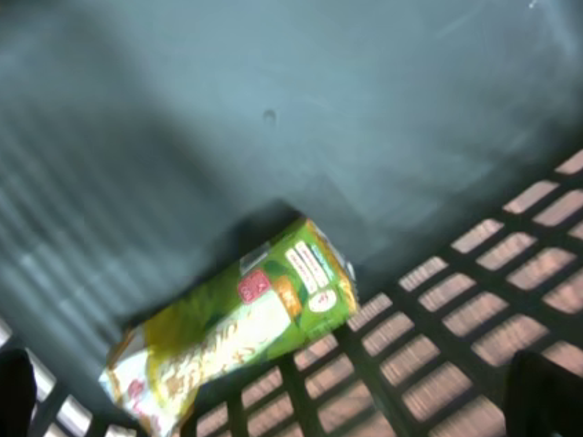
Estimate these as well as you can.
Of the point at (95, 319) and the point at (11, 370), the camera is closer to the point at (11, 370).
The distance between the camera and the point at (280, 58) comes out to 24 cm.
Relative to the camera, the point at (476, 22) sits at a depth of 25 cm.
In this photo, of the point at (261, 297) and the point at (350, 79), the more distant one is the point at (350, 79).
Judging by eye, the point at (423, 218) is 26 cm from the camera.
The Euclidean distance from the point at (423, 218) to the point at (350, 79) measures 9 cm.
